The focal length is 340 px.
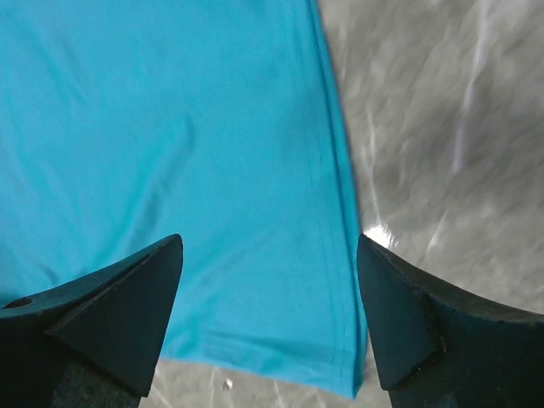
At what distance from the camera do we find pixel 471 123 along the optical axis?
0.549 ft

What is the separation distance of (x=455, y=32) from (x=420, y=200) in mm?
85

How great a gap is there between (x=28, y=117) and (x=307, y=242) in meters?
0.273

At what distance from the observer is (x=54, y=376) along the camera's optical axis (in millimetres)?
68

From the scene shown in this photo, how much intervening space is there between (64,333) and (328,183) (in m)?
0.161

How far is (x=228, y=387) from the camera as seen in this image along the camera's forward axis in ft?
0.952

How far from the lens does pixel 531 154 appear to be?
0.160m

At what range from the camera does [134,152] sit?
26.3 centimetres

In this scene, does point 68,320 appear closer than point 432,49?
Yes

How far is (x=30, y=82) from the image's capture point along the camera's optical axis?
29.1 centimetres

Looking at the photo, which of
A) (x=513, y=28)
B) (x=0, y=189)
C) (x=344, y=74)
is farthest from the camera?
(x=0, y=189)

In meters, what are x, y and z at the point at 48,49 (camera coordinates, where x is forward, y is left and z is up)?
(0.273, 0.178, 0.124)

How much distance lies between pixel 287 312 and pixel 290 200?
83 millimetres

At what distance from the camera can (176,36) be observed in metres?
0.222

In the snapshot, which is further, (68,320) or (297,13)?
(297,13)

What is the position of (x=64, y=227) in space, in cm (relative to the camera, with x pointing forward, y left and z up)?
(32.1, 19.4, -2.1)

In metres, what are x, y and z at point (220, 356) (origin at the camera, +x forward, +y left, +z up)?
(0.281, 0.042, -0.125)

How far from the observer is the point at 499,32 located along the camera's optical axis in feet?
0.502

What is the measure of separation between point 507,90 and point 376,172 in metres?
0.073

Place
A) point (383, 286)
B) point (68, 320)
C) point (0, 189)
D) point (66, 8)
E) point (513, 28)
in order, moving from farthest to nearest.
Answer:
point (0, 189) > point (66, 8) > point (513, 28) > point (383, 286) > point (68, 320)

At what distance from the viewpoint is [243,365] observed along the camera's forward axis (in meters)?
0.273

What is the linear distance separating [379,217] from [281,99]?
0.299ft
